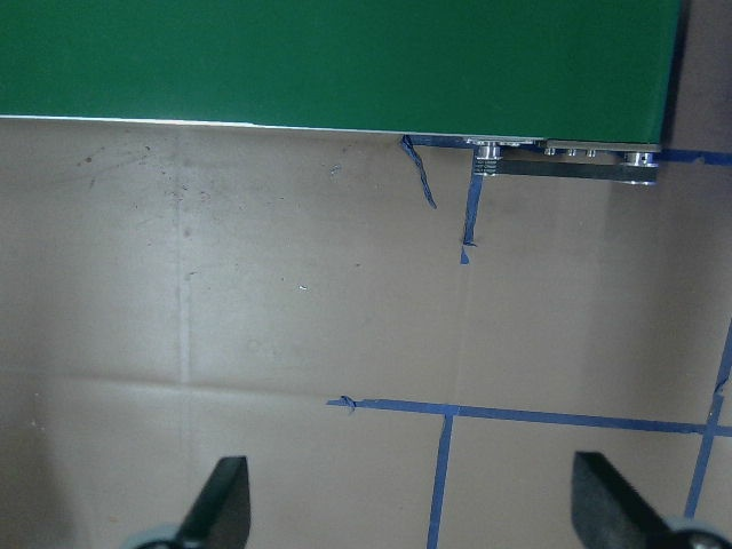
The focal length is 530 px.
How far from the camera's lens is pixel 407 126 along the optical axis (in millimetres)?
366

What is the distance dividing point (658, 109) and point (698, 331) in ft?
0.696

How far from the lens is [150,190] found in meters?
0.457

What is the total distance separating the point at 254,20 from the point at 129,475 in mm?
433

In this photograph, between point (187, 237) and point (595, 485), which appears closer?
point (595, 485)

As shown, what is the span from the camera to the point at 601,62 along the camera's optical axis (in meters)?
0.352

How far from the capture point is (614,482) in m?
0.125

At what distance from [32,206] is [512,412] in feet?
1.529

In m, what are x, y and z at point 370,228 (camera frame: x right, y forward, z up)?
(0.001, 0.455, 0.040)

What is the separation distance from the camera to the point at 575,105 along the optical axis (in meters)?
0.358

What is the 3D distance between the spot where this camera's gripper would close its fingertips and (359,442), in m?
0.355

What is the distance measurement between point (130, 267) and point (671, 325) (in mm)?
478

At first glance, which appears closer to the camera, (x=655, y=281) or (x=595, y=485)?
(x=595, y=485)

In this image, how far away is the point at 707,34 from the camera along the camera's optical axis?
409mm

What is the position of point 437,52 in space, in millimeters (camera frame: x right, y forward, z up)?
(46, 355, 149)

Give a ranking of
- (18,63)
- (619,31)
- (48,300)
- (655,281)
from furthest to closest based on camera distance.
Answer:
1. (48,300)
2. (655,281)
3. (18,63)
4. (619,31)

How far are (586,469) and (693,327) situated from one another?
397 millimetres

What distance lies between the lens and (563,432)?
0.488 m

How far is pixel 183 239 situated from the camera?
465mm

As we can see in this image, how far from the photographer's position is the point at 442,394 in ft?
1.594

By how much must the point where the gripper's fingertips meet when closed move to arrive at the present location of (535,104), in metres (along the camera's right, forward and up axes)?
(0.101, 0.199, 0.172)

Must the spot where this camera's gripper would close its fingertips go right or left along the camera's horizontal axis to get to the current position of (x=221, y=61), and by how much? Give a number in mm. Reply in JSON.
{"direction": "left", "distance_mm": 112}

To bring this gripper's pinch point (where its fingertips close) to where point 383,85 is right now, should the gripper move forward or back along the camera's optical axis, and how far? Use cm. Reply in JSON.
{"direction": "forward", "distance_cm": 20.1}

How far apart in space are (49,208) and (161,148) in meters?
0.117

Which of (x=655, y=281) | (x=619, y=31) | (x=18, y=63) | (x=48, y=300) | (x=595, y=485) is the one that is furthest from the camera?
(x=48, y=300)

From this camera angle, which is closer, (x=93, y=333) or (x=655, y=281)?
(x=655, y=281)

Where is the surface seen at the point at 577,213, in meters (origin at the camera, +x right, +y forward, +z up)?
(0.174, 0.444, 0.051)
